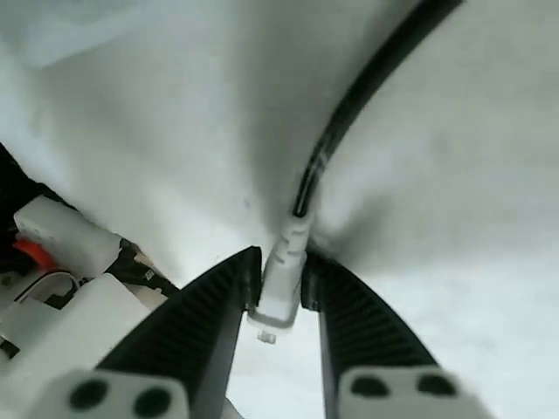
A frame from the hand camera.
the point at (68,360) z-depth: 165 mm
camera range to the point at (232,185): 115 mm
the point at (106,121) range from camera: 124 mm
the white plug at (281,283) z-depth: 118 mm
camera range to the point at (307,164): 96 mm
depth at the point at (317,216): 107 mm
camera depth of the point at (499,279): 91 mm
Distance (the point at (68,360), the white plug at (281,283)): 110 mm
